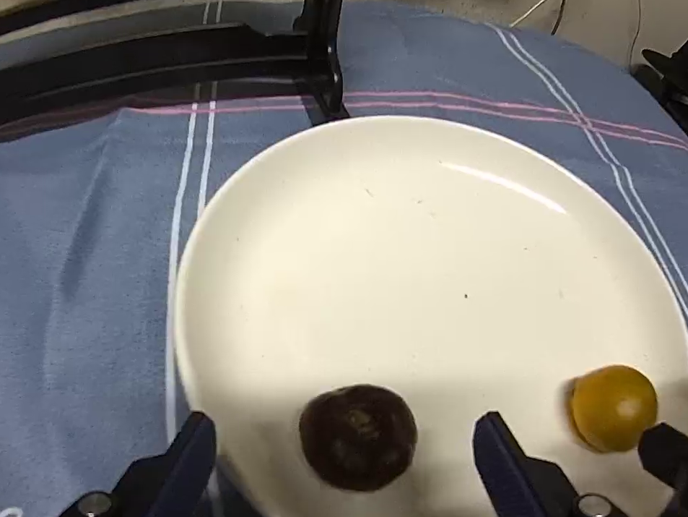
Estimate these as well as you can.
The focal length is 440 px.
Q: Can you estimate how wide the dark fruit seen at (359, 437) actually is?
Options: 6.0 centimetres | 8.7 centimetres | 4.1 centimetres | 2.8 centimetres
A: 4.1 centimetres
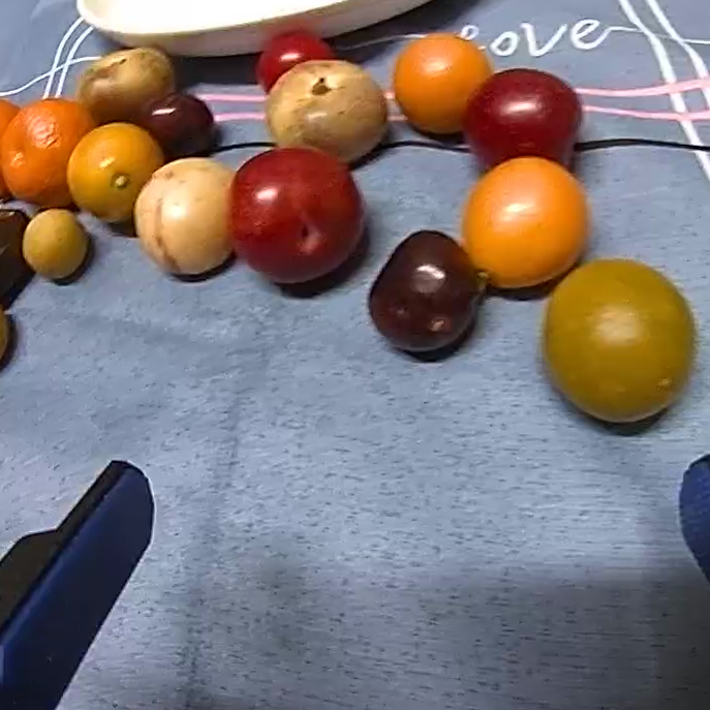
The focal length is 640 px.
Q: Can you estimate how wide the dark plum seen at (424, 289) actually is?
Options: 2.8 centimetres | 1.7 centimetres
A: 2.8 centimetres
